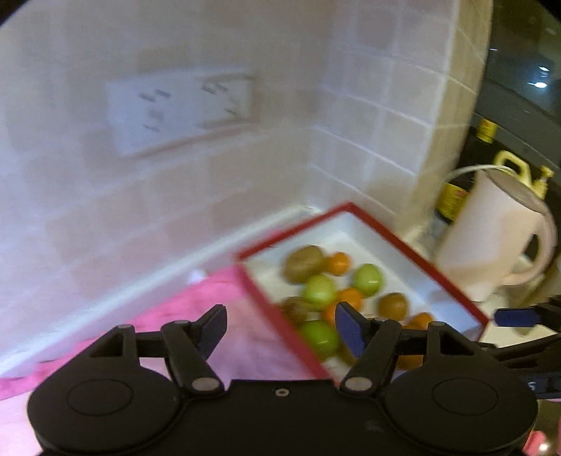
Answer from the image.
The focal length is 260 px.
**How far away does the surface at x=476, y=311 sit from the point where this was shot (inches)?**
Somewhere near 11.0 in.

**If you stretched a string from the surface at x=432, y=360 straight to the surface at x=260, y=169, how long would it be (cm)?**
The distance is about 37.0 cm.

